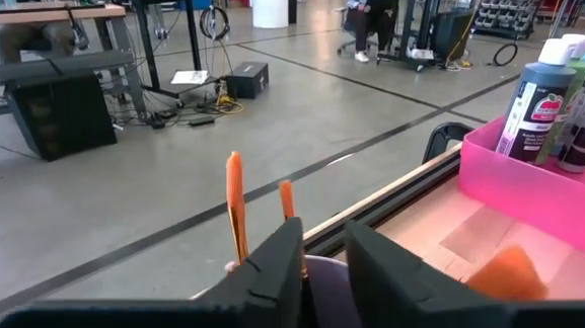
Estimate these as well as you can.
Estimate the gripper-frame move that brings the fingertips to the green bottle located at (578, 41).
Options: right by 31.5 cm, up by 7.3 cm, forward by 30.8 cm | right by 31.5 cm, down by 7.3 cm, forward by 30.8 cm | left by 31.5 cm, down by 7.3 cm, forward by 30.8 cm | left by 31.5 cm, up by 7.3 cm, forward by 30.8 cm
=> right by 31.5 cm, up by 7.3 cm, forward by 30.8 cm
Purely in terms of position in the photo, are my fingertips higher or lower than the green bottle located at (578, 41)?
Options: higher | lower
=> lower
